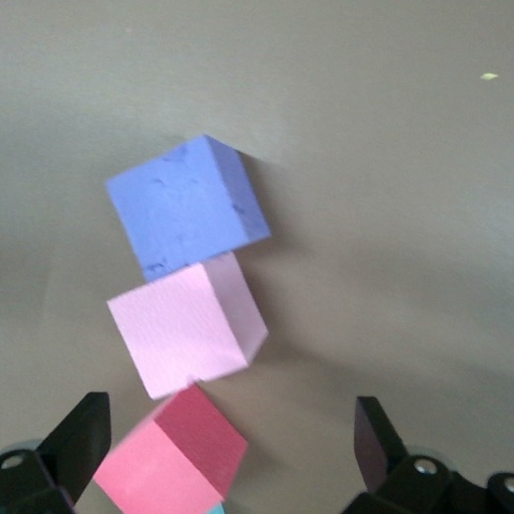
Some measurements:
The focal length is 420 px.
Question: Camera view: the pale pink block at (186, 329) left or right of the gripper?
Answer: left

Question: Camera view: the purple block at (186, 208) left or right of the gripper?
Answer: left

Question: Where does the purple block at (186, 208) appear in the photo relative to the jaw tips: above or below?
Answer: above

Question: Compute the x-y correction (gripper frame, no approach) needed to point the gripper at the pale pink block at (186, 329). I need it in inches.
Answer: 1.1 inches left, 0.8 inches up

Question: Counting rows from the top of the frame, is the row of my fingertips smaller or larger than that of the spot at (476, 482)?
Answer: smaller

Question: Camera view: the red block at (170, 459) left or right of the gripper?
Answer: left

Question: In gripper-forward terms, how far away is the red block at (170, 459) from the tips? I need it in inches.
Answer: 2.7 inches

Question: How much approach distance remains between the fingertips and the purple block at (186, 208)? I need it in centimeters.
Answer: 5.7 centimeters

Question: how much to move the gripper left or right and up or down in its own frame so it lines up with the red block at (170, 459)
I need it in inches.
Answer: 1.6 inches left, 2.3 inches down

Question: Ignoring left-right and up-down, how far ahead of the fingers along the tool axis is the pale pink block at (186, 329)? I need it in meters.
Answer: 0.058 meters

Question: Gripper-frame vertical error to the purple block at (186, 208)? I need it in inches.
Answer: 3.3 inches up

